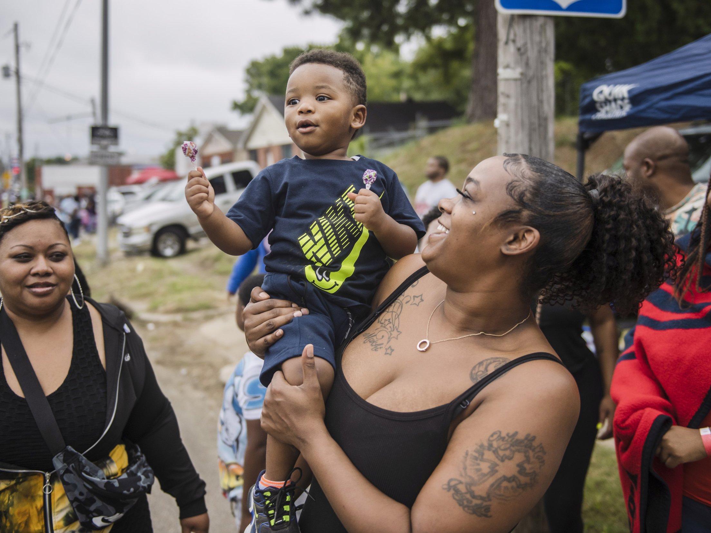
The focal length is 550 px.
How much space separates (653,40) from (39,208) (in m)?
14.7

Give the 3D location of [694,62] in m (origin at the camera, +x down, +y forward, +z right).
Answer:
(-1.40, 3.77, 2.33)

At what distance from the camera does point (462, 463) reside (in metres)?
1.41

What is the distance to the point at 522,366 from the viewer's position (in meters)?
1.53

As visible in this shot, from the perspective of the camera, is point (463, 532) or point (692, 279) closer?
point (463, 532)

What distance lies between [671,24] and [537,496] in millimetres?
15332

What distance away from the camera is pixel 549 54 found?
2844 mm

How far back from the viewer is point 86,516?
7.11 ft

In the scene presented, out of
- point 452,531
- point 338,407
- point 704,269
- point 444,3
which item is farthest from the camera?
point 444,3

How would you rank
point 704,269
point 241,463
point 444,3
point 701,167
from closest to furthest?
point 704,269
point 241,463
point 701,167
point 444,3

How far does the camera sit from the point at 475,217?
1.61 meters

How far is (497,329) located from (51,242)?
183 centimetres

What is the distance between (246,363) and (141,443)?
62 cm

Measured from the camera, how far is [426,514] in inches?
55.1

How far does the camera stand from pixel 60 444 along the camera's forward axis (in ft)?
6.95

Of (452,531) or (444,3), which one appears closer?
(452,531)

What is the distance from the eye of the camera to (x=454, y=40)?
19650 millimetres

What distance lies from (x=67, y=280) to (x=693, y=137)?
24.0 feet

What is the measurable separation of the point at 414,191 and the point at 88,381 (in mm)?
12553

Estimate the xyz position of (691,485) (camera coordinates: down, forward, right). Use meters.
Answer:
(0.83, 2.09, 1.28)

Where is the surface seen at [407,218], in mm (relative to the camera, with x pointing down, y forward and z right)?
(-184, 2072, 196)

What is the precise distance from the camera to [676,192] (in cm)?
357

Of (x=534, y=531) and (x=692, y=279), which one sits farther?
(x=534, y=531)
